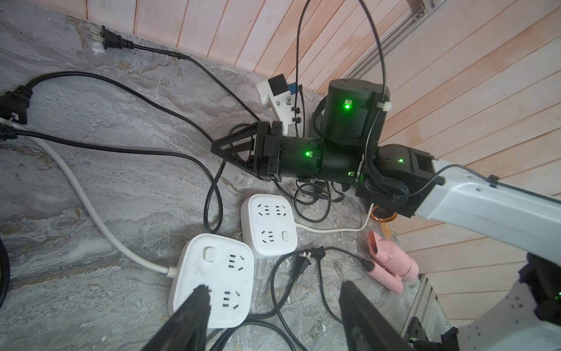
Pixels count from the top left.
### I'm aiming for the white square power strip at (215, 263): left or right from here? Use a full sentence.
The white square power strip at (215, 263) lies to the gripper's left.

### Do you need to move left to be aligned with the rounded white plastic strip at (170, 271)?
Yes.

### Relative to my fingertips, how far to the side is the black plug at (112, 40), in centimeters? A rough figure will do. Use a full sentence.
Measured sideways from the fingers, the position of the black plug at (112, 40) is 25 centimeters left.

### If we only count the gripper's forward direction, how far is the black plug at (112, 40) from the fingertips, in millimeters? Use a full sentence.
For the fingertips to be even with the black plug at (112, 40), the arm must advance 297 millimeters.

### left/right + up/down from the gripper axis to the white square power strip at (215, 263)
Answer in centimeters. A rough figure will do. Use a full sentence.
In the end effector's frame, pointing the fingers straight at the white square power strip at (215, 263) calls for a shift of 8 centimeters left and 11 centimeters down.

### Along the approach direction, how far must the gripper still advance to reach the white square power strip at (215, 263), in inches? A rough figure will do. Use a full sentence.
The along-axis distance from the fingertips to the white square power strip at (215, 263) works out to 4 inches.

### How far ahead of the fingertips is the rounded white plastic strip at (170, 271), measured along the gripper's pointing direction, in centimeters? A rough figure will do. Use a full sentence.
Looking down the gripper's axis, the fingertips are behind the rounded white plastic strip at (170, 271) by 9 centimeters.

